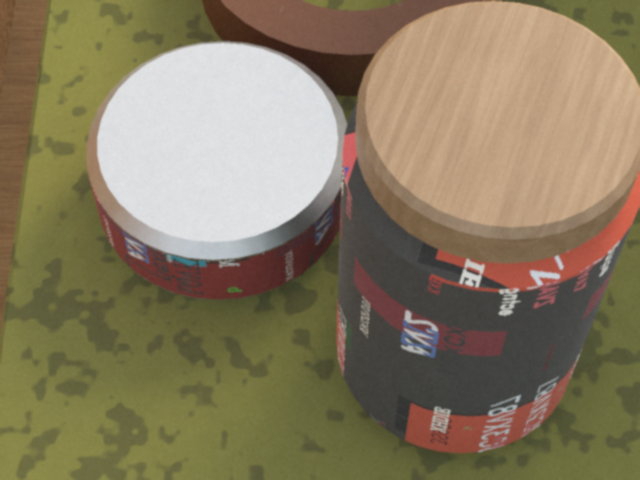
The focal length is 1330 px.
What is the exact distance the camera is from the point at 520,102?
314mm

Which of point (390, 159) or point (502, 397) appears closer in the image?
point (390, 159)

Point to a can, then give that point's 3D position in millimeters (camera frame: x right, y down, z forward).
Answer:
(218, 169), at (-32, -22, 419)

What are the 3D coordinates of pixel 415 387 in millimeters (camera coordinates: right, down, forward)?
(27, 41, 370)

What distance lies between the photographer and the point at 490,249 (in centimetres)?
30.2

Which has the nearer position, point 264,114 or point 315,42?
point 264,114

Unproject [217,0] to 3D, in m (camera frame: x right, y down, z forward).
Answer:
(-0.036, -0.085, 0.471)

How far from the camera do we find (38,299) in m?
0.435

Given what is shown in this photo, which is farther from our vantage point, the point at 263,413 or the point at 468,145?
the point at 263,413

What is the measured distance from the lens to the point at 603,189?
30.2cm

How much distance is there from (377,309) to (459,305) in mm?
32

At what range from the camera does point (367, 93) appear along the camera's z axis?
31.6 cm

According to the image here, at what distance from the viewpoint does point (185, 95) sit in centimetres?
43.4

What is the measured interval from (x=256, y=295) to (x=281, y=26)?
0.320ft

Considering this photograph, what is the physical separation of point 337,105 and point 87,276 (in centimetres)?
10.0

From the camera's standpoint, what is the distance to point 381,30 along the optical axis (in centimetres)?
46.2

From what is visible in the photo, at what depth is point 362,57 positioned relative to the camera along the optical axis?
45.8cm

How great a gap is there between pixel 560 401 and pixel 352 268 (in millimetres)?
104
